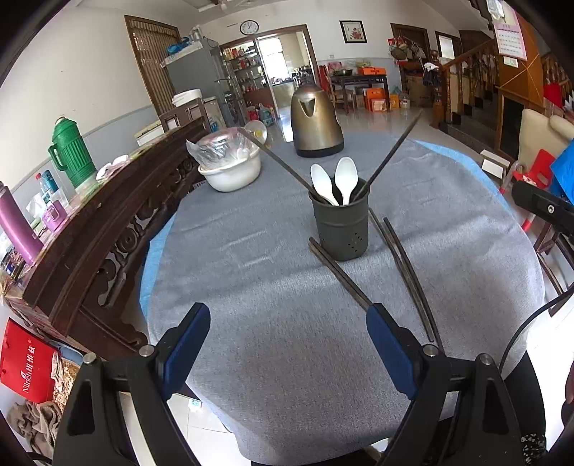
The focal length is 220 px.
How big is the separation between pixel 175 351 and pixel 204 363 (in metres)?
0.221

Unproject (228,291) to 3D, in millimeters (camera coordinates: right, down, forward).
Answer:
(-89, 69, 325)

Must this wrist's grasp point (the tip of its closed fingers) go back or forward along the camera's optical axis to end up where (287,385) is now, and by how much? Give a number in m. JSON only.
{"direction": "forward", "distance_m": 0.078}

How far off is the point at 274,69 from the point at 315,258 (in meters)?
4.986

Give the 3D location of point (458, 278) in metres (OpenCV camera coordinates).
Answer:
(0.243, 0.046, 0.238)

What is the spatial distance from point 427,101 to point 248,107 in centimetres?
367.3

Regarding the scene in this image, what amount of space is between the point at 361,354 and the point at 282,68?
5154mm

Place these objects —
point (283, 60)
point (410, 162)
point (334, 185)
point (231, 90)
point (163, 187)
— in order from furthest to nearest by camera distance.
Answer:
point (283, 60)
point (231, 90)
point (163, 187)
point (410, 162)
point (334, 185)

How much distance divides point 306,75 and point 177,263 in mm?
4953

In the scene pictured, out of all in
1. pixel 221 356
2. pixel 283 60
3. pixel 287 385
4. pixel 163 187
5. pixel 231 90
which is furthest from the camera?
pixel 283 60

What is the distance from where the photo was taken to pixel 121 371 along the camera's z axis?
0.054 meters

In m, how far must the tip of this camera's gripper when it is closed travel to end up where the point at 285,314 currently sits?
0.155

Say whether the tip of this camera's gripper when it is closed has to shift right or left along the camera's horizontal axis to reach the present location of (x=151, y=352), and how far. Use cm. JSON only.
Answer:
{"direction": "left", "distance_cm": 5.1}

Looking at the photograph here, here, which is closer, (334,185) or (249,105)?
(334,185)

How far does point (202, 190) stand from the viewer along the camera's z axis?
638mm

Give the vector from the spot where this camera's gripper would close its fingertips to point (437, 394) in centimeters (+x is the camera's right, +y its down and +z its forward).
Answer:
(4.8, 1.3, -8.5)

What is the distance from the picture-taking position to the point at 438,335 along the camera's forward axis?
199mm

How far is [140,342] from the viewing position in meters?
0.392

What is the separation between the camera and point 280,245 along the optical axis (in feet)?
1.229

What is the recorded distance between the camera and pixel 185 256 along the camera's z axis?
1.363 ft

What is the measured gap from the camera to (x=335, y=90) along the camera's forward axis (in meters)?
3.427

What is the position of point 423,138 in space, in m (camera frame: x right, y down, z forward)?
(1.667, -1.305, 2.056)

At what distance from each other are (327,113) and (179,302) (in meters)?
0.587

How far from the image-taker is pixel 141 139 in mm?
1411

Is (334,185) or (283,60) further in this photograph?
(283,60)

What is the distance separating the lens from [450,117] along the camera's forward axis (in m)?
1.969
